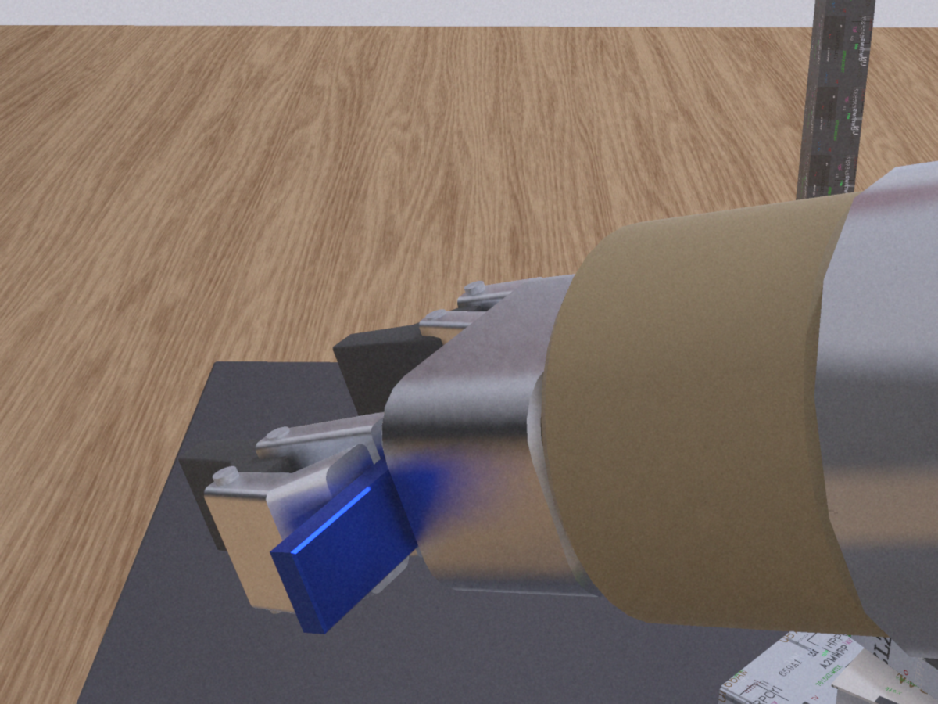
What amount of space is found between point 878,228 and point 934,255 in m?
0.012

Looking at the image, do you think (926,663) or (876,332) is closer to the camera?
(876,332)

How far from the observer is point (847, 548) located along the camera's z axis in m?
0.203

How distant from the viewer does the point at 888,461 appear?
195 millimetres

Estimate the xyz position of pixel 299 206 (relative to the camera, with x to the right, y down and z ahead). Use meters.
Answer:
(-0.351, -0.301, 3.070)

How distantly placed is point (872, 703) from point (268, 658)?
0.814ft

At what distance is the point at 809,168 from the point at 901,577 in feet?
4.972

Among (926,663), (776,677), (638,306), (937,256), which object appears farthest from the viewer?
(776,677)

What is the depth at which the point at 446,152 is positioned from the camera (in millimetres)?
3415

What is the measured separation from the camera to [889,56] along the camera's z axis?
424.6 centimetres

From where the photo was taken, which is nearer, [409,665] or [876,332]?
[876,332]

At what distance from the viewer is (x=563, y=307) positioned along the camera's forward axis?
236 millimetres

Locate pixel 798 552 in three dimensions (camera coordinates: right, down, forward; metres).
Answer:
(0.047, 0.029, 0.211)

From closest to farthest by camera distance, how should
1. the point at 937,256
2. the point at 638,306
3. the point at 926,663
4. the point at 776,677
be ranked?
the point at 937,256
the point at 638,306
the point at 926,663
the point at 776,677

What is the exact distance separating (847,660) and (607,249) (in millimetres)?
377

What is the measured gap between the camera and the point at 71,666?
1659mm

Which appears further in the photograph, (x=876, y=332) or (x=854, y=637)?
(x=854, y=637)

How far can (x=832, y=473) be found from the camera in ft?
0.656

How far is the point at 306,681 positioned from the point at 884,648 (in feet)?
0.748

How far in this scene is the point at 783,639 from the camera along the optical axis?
58.4cm

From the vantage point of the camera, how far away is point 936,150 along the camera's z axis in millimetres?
3423

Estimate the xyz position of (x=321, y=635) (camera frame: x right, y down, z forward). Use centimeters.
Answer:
(-6.1, 11.8, 61.6)
